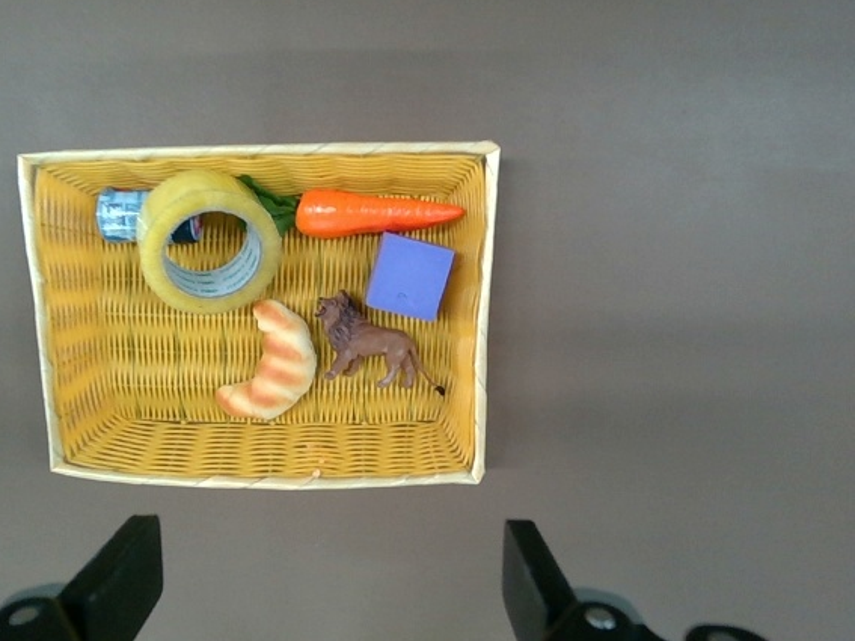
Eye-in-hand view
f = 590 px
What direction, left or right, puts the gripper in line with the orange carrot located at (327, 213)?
left

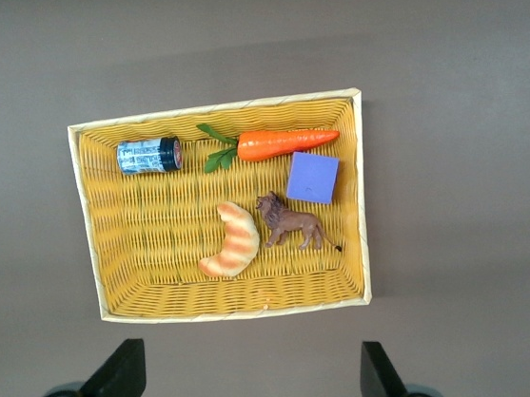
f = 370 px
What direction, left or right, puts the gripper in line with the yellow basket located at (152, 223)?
left

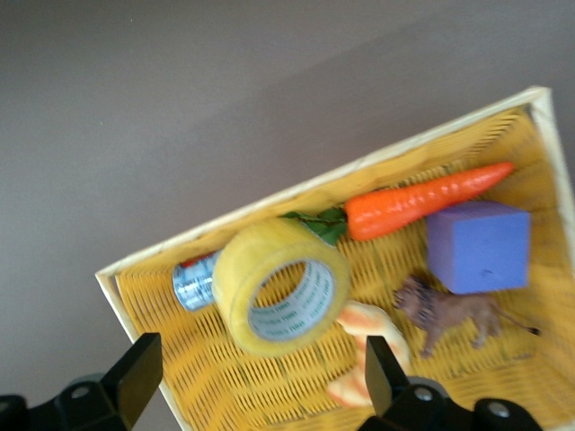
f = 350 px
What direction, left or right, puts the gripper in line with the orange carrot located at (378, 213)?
right

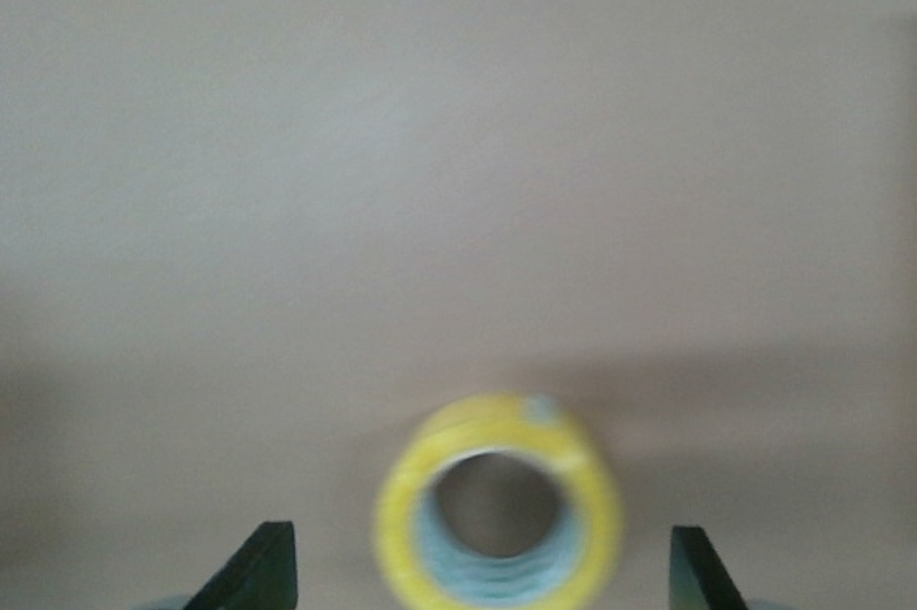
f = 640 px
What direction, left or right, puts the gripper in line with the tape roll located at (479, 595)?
left

